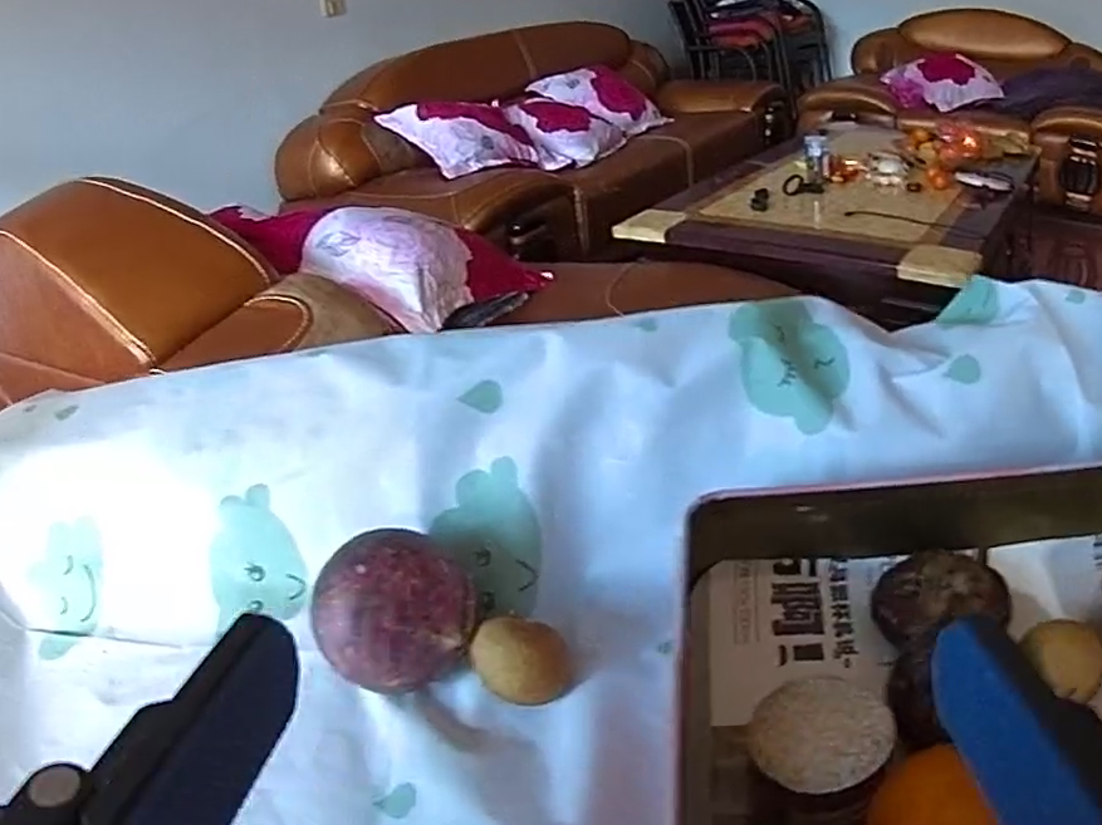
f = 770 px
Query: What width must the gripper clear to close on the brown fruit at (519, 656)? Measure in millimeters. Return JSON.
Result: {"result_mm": 29}
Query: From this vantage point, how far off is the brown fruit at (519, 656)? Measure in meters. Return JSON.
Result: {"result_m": 0.208}
